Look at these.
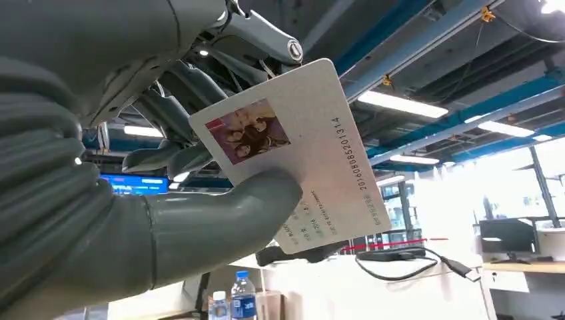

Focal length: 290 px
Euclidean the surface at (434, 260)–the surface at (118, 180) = 535 centimetres
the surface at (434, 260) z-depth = 41 centimetres
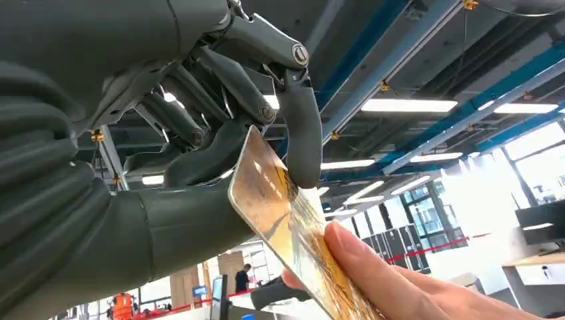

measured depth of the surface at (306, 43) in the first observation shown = 262 centimetres
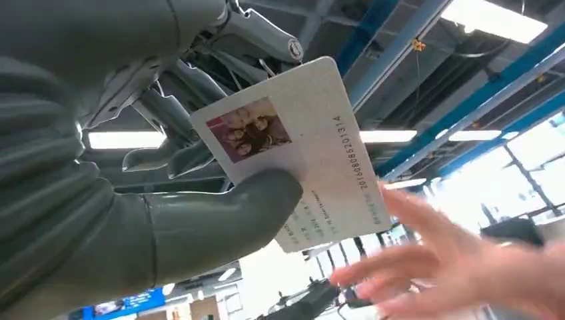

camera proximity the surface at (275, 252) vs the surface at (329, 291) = The surface at (329, 291)
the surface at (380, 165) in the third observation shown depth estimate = 461 centimetres
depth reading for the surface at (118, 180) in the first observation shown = 478 centimetres
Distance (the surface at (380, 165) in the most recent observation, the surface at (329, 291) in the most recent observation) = 426 centimetres
